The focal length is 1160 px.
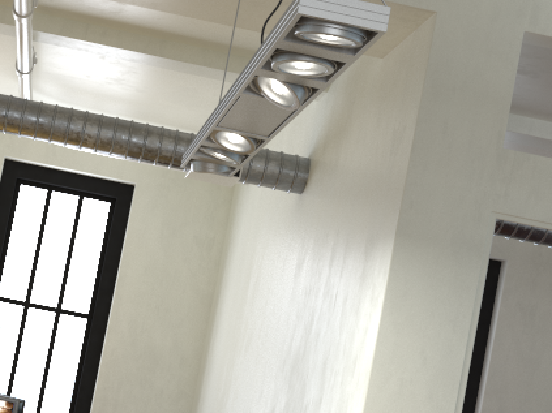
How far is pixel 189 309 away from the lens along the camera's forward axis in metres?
13.7

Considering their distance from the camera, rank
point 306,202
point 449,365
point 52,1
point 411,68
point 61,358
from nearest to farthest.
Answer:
1. point 449,365
2. point 411,68
3. point 52,1
4. point 306,202
5. point 61,358

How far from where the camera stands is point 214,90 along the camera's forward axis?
36.0 ft

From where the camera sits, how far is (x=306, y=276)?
30.0 feet

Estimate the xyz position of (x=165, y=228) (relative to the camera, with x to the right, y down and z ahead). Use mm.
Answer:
(-1318, 260, 13747)

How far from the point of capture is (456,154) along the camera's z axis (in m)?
7.19

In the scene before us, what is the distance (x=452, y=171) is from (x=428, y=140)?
0.23m

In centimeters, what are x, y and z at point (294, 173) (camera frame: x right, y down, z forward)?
(14, -27, 988)

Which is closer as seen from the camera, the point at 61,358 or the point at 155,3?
the point at 155,3

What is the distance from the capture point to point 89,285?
70.0ft

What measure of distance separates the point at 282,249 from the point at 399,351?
11.3 feet

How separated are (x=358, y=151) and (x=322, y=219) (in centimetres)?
80

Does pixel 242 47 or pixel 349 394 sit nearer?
pixel 349 394

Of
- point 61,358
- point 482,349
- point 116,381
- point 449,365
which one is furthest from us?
point 61,358

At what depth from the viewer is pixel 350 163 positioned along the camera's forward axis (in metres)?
8.56

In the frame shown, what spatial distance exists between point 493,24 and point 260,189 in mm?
5076

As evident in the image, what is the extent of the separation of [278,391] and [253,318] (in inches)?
70.5

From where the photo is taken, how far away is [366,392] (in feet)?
22.6

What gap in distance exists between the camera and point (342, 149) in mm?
8899

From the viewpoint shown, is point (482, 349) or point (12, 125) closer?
point (12, 125)

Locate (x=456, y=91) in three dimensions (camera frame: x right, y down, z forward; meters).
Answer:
(1.05, -0.67, 7.25)

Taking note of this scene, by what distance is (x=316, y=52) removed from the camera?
14.0ft

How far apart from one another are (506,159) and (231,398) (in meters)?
4.75
